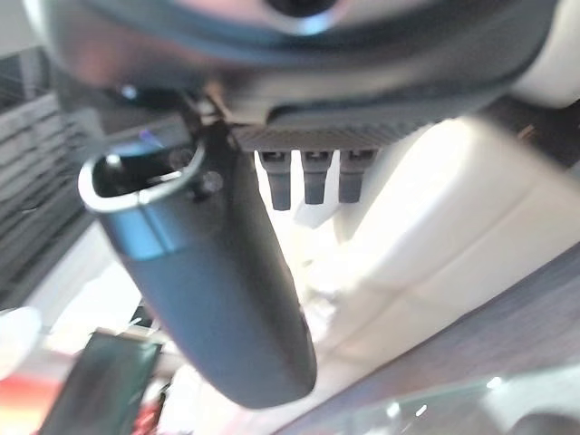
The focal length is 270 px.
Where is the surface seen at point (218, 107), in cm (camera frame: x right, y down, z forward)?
(-1.2, -2.1, 4.9)

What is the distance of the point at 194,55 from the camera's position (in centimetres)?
4.0

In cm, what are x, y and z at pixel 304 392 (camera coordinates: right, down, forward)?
(0.6, 6.6, 10.7)

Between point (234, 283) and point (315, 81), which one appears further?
point (234, 283)

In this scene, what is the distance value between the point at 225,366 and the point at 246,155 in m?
0.064

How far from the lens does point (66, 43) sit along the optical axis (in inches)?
1.58

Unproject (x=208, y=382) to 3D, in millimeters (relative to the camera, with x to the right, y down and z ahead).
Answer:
(-25, 50, 85)

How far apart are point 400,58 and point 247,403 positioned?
10.9 cm

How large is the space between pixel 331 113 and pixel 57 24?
0.044 metres

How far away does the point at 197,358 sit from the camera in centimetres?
7.9

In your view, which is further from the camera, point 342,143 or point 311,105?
point 342,143

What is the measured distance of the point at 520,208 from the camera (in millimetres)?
402

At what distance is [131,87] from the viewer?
46mm

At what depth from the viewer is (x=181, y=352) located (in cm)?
7.8

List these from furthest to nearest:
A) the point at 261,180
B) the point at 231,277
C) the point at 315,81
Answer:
the point at 261,180 → the point at 231,277 → the point at 315,81

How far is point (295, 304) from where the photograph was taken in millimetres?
94

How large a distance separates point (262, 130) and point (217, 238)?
2.7 cm

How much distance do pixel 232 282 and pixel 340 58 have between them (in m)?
0.051

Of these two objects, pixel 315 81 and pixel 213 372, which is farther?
pixel 213 372

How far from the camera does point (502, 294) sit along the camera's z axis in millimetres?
579

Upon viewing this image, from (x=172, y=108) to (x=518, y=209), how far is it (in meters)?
0.509

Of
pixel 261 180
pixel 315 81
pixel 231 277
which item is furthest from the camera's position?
pixel 261 180

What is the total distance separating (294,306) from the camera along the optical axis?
0.304 ft
